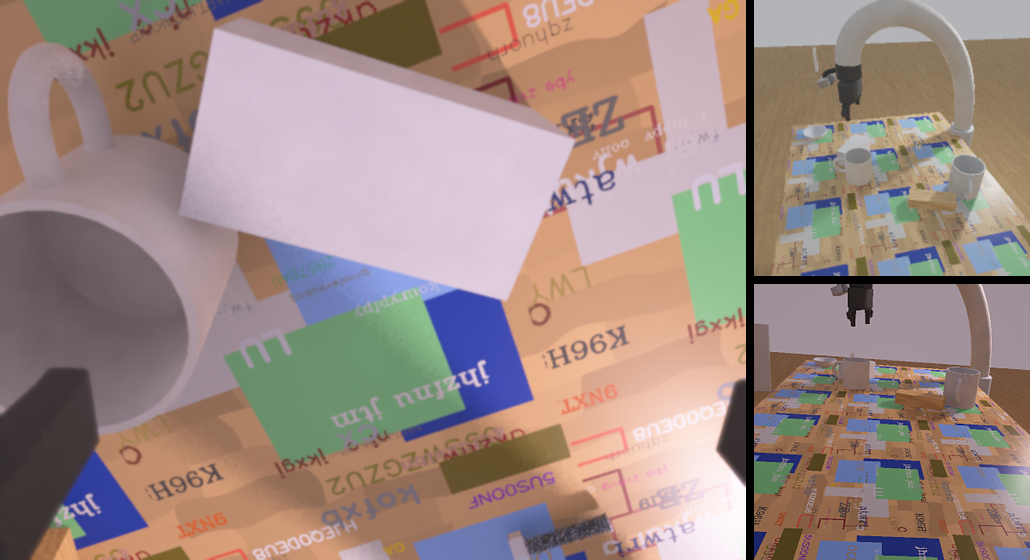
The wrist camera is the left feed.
Question: What lateral correction lines the TCP up with the mug?
[A] 0.115 metres left
[B] 0.115 metres right
Answer: [A]

Question: I need to point straight at the bolt. How much left/right, how much up/down?
[A] 0.089 metres right / 0.189 metres up
[B] 0.089 metres right / 0.189 metres down
[C] 0.089 metres left / 0.189 metres up
[D] 0.089 metres left / 0.189 metres down
Answer: [B]

Question: Shift needed to aim at the block near (x=368, y=160), excluding any forward motion?
Answer: 0.005 metres left / 0.013 metres up

Question: In gripper-forward terms, how far away is the mug from the tips?
[A] 0.337 metres
[B] 0.164 metres
Answer: [B]

Question: Would the bolt remain out ahead of the end effector after it moves 0.3 metres forward?
[A] No
[B] Yes
Answer: [A]

Question: how far forward must the claw go to be level with the block near (x=368, y=160)
[A] 0.060 metres
[B] 0.115 metres
Answer: [B]

